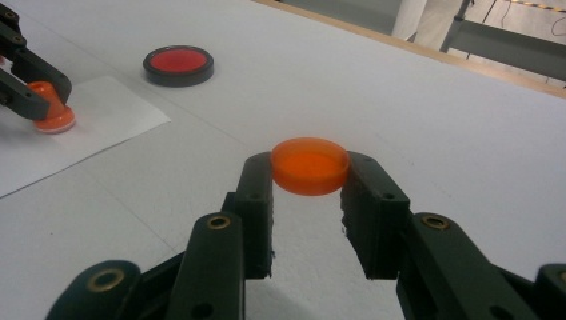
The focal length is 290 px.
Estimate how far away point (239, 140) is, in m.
0.229
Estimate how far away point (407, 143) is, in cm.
24.5
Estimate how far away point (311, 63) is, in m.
0.340
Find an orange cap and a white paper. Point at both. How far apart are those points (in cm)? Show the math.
Orange cap: pixel (58, 123), depth ~ 21.2 cm
White paper: pixel (116, 116), depth ~ 23.8 cm
Gap in the image plane ~ 3.0 cm
Depth gap = 23.8 - 21.2 = 2.6 cm
Distance = sqrt(gap in the image plane**2 + depth gap**2) = sqrt(3.0**2 + 2.6**2) = 4.0 cm
